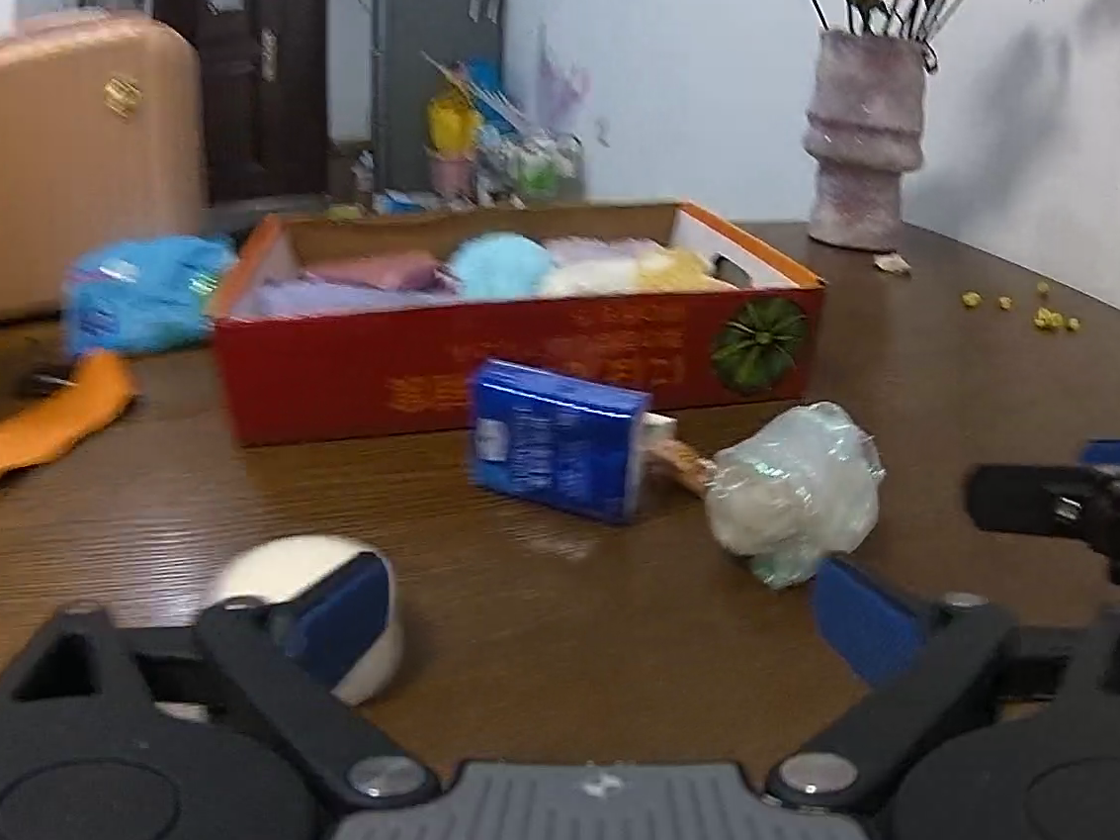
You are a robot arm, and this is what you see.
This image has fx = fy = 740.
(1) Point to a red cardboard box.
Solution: [350, 376]
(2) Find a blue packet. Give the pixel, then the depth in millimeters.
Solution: [135, 293], 437 mm
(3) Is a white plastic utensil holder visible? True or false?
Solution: False.
